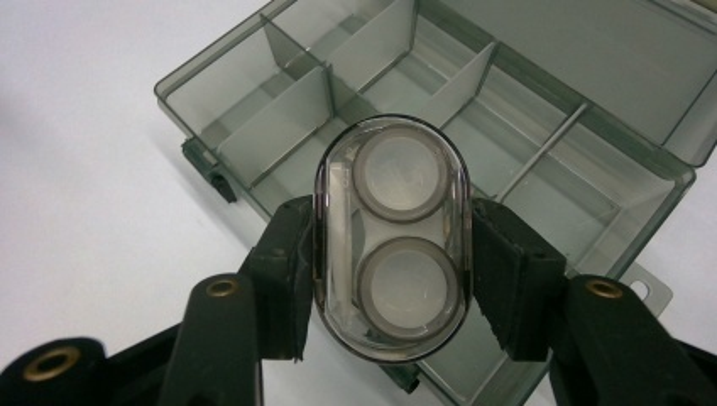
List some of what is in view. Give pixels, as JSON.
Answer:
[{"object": "clear oval case", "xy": [391, 235]}]

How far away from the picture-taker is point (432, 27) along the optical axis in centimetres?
19.7

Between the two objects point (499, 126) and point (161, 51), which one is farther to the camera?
point (161, 51)

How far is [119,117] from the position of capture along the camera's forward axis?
212mm

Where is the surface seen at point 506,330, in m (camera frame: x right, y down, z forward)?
(0.029, 0.025, 0.072)

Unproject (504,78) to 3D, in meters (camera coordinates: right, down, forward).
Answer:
(0.073, -0.061, 0.182)

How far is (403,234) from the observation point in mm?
83

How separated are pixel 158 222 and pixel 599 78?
0.248 metres

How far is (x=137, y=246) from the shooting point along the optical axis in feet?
0.603

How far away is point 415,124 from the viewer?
0.273 feet

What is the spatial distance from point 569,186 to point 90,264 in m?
0.243

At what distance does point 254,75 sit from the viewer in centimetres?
20.5

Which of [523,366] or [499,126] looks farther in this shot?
[499,126]

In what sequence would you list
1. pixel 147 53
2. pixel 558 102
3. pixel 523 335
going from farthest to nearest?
pixel 147 53 → pixel 558 102 → pixel 523 335

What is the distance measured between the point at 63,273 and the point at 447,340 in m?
0.194

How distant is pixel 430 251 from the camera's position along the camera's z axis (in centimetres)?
8.0

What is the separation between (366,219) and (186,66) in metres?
0.139

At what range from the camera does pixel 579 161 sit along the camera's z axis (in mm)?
188
